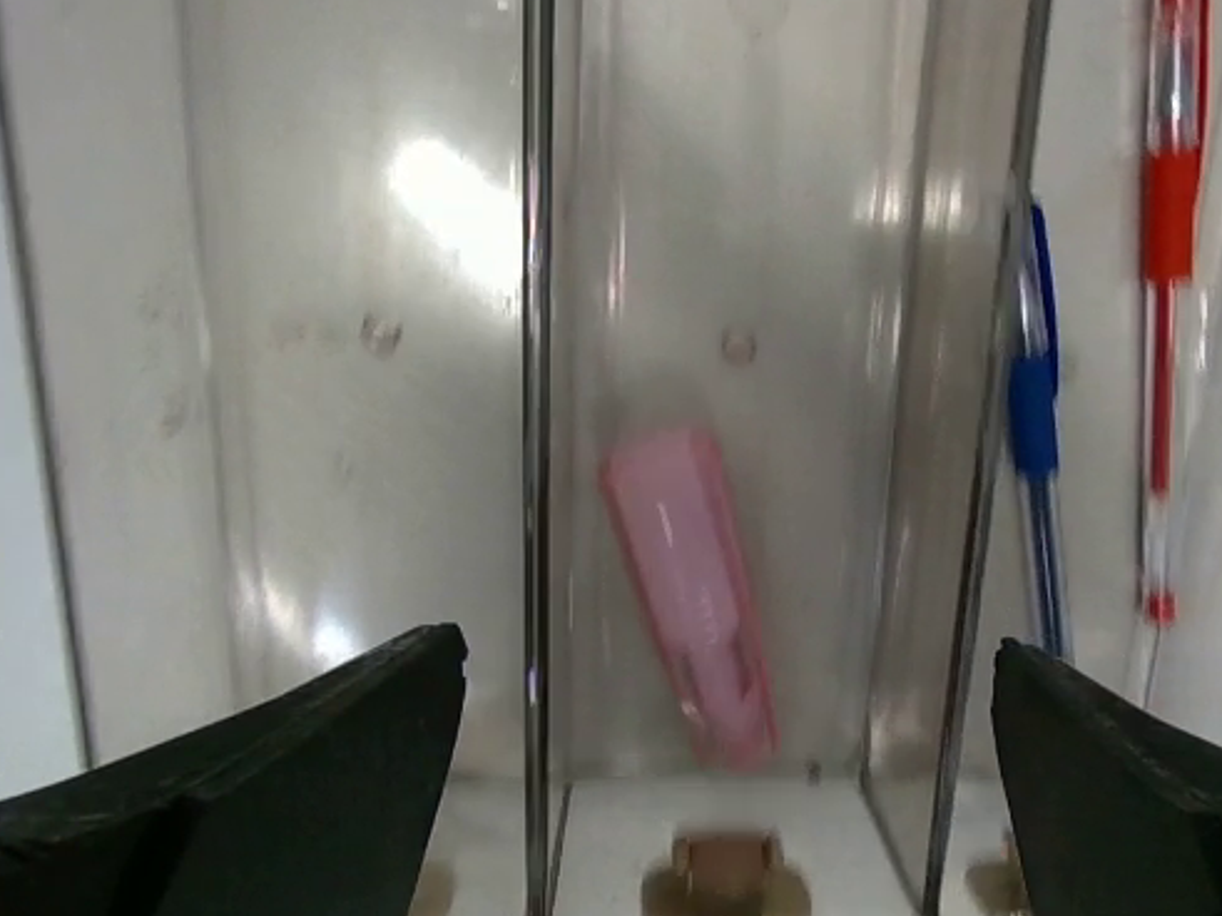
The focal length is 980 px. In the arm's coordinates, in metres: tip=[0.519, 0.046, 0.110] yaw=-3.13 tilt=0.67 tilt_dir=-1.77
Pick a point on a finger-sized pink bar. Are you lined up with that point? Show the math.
Finger-sized pink bar: at (688, 593)
Spot straight below the gripper: (681, 540)
Error right in the picture ≈ 0.002 m
Error up in the picture ≈ -0.012 m
Picture right, in the arm's axes = (cos(yaw), sin(yaw)) = (cos(-3.13), sin(-3.13)) = (-1.000, -0.012)
Picture up, in the arm's axes = (-sin(yaw), cos(yaw)) = (0.012, -1.000)
Move = error right * picture right + error up * picture up = 0.002 * (-1.000, -0.012) + (-0.012) * (0.012, -1.000) = (-0.002, 0.012) m
Target = tip + move = (0.519, 0.046) + (-0.002, 0.012) = (0.517, 0.058) m
Distance to move = sqrt((-0.002)^2 + 0.012^2) = 0.012 m
Lined up (within 0.02 m)? 0.012 < 0.02, so yes
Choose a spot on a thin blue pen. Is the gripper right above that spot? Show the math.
Thin blue pen: at (1034, 414)
Spot straight below the gripper: (681, 540)
Error right in the picture ≈ 0.082 m
Error up in the picture ≈ 0.028 m
Picture right, in the arm's axes = (cos(yaw), sin(yaw)) = (cos(-3.13), sin(-3.13)) = (-1.000, -0.012)
Picture up, in the arm's axes = (-sin(yaw), cos(yaw)) = (0.012, -1.000)
Move = error right * picture right + error up * picture up = 0.082 * (-1.000, -0.012) + 0.028 * (0.012, -1.000) = (-0.082, -0.029) m
Target = tip + move = (0.519, 0.046) + (-0.082, -0.029) = (0.437, 0.017) m
Distance to move = sqrt((-0.082)^2 + (-0.029)^2) = 0.087 m
Lined up (within 0.02 m)? 0.087 >= 0.02, so no
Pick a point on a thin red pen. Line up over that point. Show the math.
Thin red pen: at (1170, 240)
Spot straight below the gripper: (681, 540)
Error right in the picture ≈ 0.113 m
Error up in the picture ≈ 0.068 m
Picture right, in the arm's axes = (cos(yaw), sin(yaw)) = (cos(-3.13), sin(-3.13)) = (-1.000, -0.012)
Picture up, in the arm's axes = (-sin(yaw), cos(yaw)) = (0.012, -1.000)
Move = error right * picture right + error up * picture up = 0.113 * (-1.000, -0.012) + 0.068 * (0.012, -1.000) = (-0.112, -0.069) m
Target = tip + move = (0.519, 0.046) + (-0.112, -0.069) = (0.407, -0.023) m
Distance to move = sqrt((-0.112)^2 + (-0.069)^2) = 0.132 m
Lined up already (within 0.02 m)? 0.132 >= 0.02, so no
